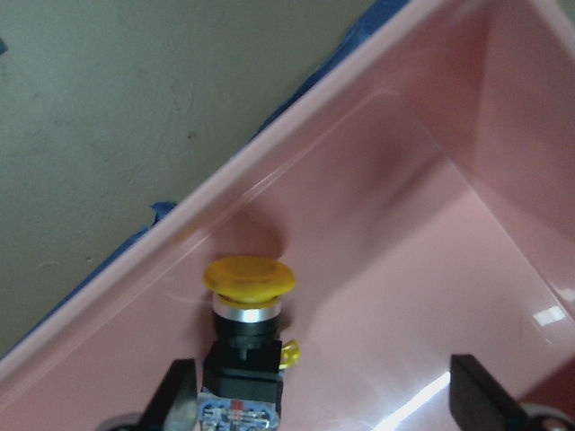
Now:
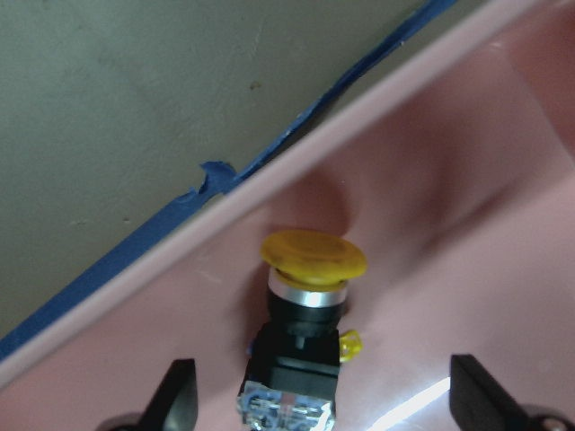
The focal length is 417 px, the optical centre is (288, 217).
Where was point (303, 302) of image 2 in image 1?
[241, 319]
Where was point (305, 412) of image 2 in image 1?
[253, 416]
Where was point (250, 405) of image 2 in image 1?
[204, 414]
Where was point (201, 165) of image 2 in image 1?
[151, 206]
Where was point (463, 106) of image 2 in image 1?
[368, 141]
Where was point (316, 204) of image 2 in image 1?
[253, 232]
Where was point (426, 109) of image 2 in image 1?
[337, 146]
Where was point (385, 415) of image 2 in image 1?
[333, 414]
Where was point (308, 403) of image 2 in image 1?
[255, 407]
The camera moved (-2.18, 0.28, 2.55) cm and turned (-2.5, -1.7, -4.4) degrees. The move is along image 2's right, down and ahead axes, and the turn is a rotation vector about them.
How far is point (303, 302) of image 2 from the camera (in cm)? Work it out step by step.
In image 1: (241, 319)
Lens distortion: small
Without the rotation = (241, 319) rotated by (2.5, 1.7, 4.4) degrees = (247, 296)
Parallax in x = 247 - 303 = -56 px
Pixels from centre = 247 - 288 = -41 px
Depth = (focal length × move right - pixels from centre × move ahead) / parallax = (417 × (-2.18) - (-41) × 2.55) / (-56) = (-909.06 - (-104.55)) / (-56) = -804.51 / (-56) = 14.4 cm
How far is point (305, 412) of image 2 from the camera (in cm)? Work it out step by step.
In image 1: (253, 416)
Lens distortion: small
Without the rotation = (253, 416) rotated by (2.5, 1.7, 4.4) degrees = (252, 391)
Parallax in x = 252 - 305 = -53 px
Pixels from centre = 252 - 288 = -36 px
Depth = (focal length × move right - pixels from centre × move ahead) / parallax = (417 × (-2.18) - (-36) × 2.55) / (-53) = (-909.06 - (-91.8)) / (-53) = -817.26 / (-53) = 15.4 cm
